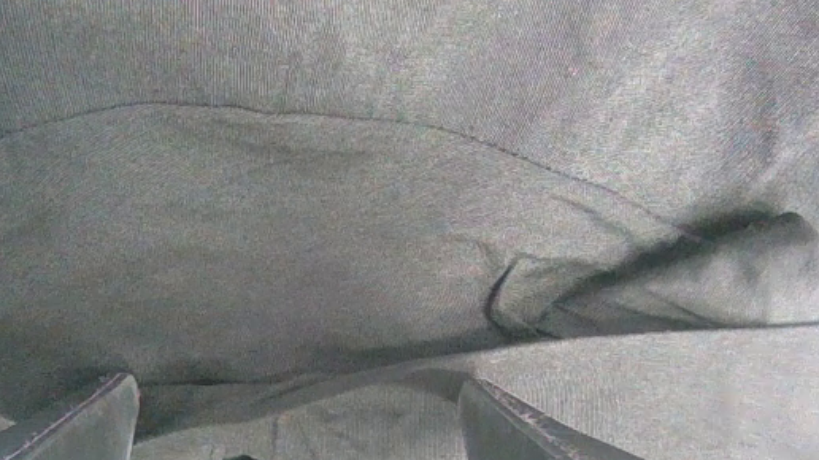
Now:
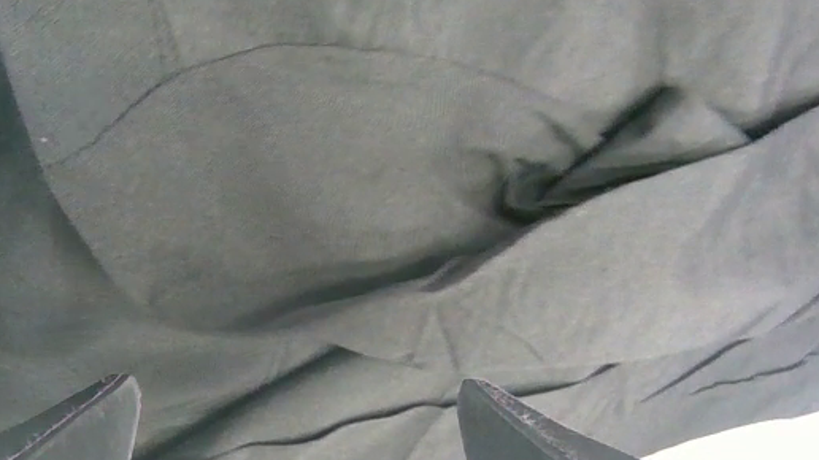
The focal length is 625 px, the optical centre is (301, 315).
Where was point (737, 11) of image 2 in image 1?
out of view
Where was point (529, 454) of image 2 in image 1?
on the gripper
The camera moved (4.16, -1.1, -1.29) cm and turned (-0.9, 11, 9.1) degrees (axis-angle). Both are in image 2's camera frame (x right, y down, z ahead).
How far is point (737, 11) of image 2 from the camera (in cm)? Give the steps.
In image 1: out of view, so can't triangulate
Estimated depth ≈ 20.6 cm
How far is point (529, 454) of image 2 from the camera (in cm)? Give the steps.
In image 1: it moves with the camera, so can't triangulate
Estimated depth ≈ 10.3 cm
